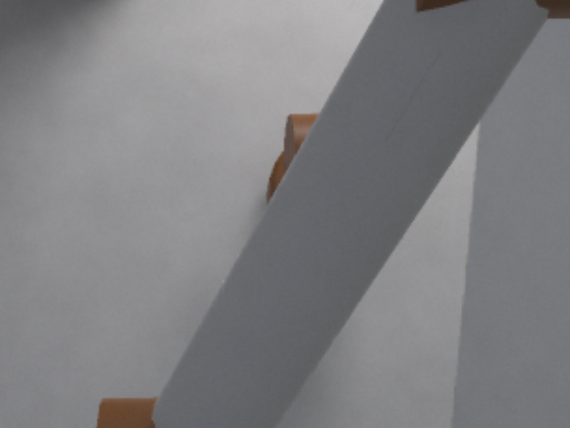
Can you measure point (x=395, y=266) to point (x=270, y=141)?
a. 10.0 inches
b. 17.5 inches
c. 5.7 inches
c.
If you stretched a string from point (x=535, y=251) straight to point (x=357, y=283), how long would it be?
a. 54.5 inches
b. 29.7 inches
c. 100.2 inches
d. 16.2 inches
a.
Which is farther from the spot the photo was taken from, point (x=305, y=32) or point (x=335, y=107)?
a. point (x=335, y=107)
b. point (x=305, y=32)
b.
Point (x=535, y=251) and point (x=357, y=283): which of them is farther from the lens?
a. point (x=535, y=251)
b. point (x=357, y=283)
a.
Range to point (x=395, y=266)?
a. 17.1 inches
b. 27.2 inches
b.
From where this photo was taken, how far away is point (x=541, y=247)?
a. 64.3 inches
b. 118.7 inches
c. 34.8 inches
a.
